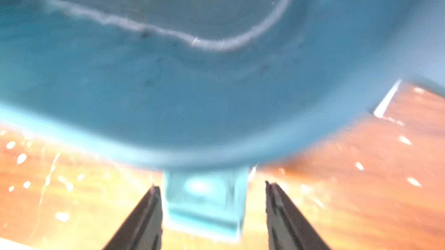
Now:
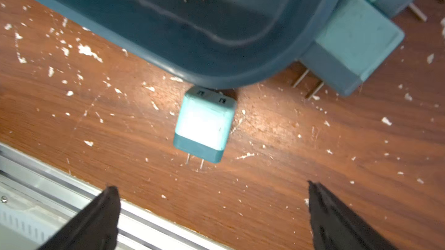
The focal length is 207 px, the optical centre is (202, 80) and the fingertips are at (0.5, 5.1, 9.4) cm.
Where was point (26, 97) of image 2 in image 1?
out of view
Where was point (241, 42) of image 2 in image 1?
[239, 40]
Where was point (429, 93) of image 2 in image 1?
out of view
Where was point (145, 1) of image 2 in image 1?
[80, 8]
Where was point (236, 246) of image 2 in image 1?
out of view
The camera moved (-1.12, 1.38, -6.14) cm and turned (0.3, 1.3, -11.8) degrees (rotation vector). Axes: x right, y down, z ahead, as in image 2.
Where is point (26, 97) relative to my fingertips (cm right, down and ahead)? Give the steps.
In image 1: out of view, so can't triangulate
Depth ≈ 23.1 cm
Right of the camera ≈ -19.7 cm
Down from the camera ≈ 1.7 cm
From the fingertips = (right, down, depth) - fingertips = (-19.7, 1.7, 23.1) - (0.5, 5.1, 9.4) = (-20.2, -3.4, 13.7) cm
Between the fingers? no
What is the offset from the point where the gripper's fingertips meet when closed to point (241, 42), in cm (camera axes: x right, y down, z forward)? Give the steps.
In image 1: (239, 40)
Lens distortion: small
Corrected for the turn = (239, 40) rotated by (-0.3, -1.3, 11.8) degrees = (241, 49)
Shift in y = 49 - 42 = 7 px, too small to triangulate
Depth ≈ 15.4 cm
Right of the camera ≈ 2.9 cm
Down from the camera ≈ -2.6 cm
From the fingertips = (right, down, depth) - fingertips = (2.9, -2.6, 15.4) - (0.5, 5.1, 9.4) = (2.4, -7.7, 6.0) cm
Between the fingers? no
